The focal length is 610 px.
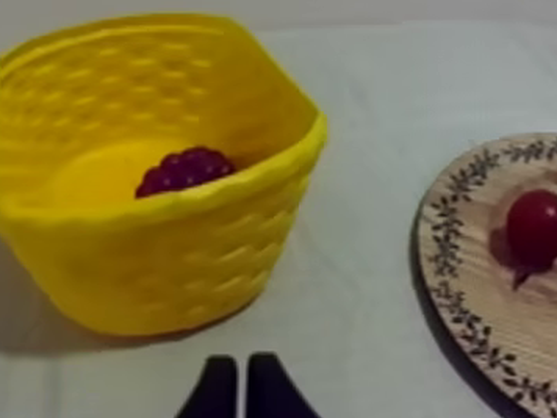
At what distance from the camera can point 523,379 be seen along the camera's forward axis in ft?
1.05

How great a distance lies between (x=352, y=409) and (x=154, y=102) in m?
0.30

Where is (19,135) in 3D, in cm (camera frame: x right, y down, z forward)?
(-18.9, -5.6, 41.4)

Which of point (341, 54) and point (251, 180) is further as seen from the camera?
point (341, 54)

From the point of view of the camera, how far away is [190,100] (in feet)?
1.59

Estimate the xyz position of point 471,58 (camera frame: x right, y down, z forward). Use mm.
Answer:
(220, -170, 646)

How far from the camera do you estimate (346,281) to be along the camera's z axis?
393mm

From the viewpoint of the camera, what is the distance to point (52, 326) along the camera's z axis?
35.5 centimetres

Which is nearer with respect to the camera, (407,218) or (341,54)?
(407,218)

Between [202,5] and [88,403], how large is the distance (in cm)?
48.6

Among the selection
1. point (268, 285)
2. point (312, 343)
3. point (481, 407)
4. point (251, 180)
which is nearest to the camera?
point (251, 180)

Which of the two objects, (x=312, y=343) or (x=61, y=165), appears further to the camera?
(x=61, y=165)

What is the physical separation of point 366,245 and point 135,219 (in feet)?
0.64

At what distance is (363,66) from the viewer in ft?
2.03

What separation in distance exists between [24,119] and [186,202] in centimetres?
21.8

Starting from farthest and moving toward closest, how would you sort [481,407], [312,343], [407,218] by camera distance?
[407,218] → [312,343] → [481,407]

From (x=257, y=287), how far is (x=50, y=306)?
0.440 ft

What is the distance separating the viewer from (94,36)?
17.29 inches

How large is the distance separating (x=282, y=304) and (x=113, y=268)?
0.12 m

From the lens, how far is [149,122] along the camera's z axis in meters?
0.49

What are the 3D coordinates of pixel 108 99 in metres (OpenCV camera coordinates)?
(-0.136, -0.090, 0.472)

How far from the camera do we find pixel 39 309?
36.5 cm

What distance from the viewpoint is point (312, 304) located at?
0.38m
